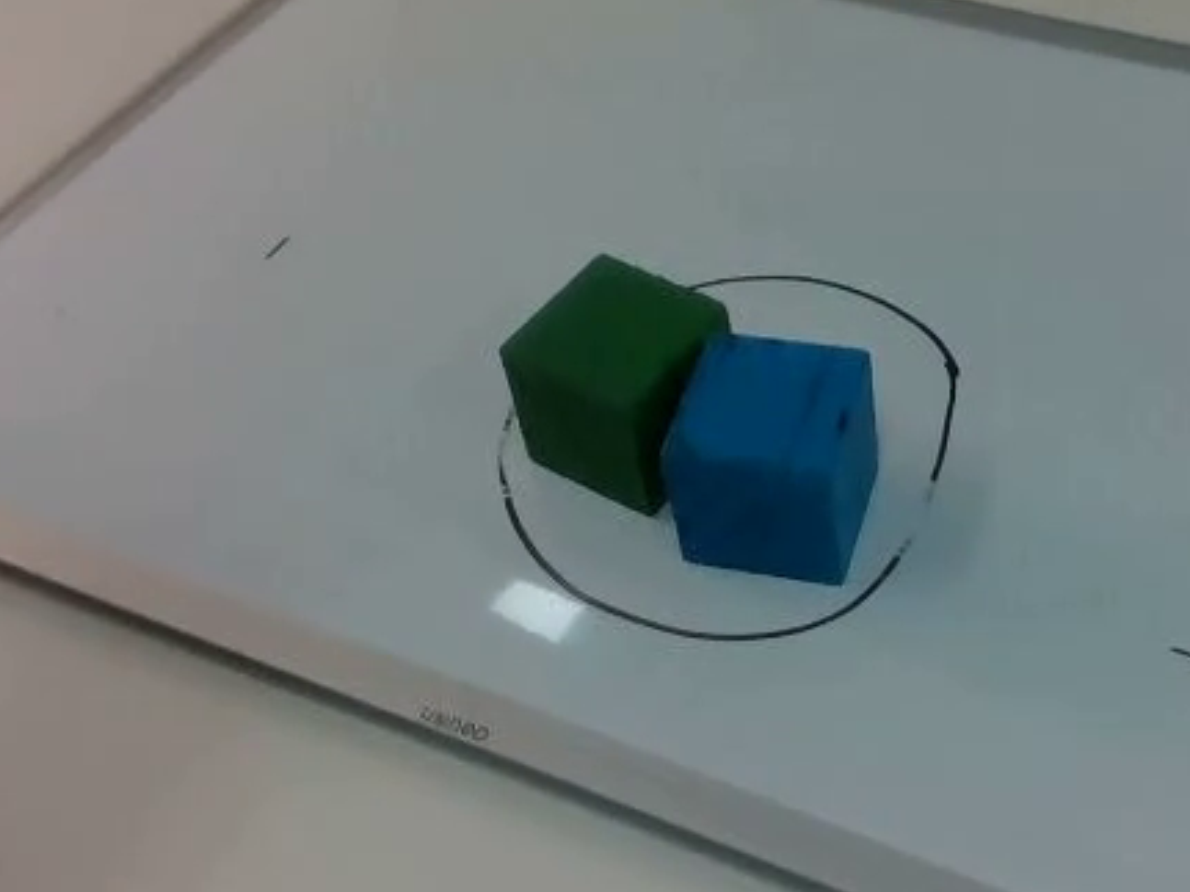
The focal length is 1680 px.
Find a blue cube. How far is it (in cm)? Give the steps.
Position in the image: (771, 448)
Edges: (754, 570), (787, 341)
Size in the image = sqrt((787 - 754)^2 + (570 - 341)^2) = 231 px
True size: about 6.7 cm
Distance = focal length * true size / size in the image = 1680 * 6.7 / 231 = 48.7 cm
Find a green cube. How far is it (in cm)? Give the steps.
Position in the image: (600, 365)
Edges: (564, 473), (640, 271)
Size in the image = sqrt((640 - 564)^2 + (473 - 271)^2) = 216 px
True size: about 6.5 cm
Distance = focal length * true size / size in the image = 1680 * 6.5 / 216 = 50.6 cm
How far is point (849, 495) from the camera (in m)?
0.480
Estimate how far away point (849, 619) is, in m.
0.483
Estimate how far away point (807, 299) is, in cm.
57.5
